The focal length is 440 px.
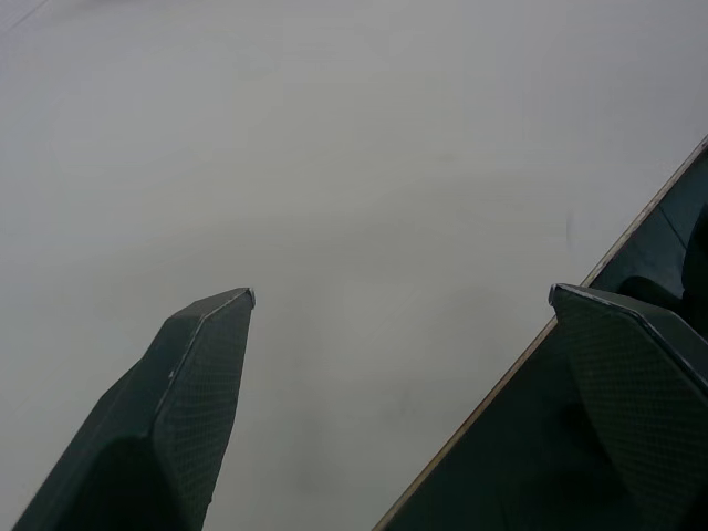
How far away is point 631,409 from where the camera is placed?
71 millimetres

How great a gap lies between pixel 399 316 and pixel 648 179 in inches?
3.80

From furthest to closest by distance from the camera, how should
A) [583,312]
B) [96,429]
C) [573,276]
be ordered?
[573,276], [583,312], [96,429]

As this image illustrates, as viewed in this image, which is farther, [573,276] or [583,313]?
[573,276]

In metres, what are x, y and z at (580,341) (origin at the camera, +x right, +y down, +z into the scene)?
(0.046, 0.015, 0.088)

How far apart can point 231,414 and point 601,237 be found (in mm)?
122

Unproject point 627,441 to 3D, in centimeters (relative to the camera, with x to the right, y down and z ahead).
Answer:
(4.5, 2.9, 7.2)

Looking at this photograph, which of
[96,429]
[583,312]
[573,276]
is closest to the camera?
[96,429]

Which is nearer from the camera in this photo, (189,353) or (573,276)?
(189,353)

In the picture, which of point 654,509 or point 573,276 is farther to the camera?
point 573,276

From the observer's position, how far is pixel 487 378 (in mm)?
120

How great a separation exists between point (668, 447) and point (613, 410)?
0.01 m

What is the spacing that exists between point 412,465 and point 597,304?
63 mm

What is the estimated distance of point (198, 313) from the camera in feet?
0.24

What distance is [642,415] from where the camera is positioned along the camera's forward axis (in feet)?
0.22

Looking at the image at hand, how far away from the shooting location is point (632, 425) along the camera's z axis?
7.0 centimetres

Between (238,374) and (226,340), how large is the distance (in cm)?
1.1

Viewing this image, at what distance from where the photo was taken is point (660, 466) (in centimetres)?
6.4

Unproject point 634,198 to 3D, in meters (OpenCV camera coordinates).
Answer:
(0.092, -0.023, 0.142)

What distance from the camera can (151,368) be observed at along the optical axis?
0.206ft

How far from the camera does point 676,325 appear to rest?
0.07 m

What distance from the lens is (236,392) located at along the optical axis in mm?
87

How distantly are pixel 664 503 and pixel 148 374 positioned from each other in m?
0.08
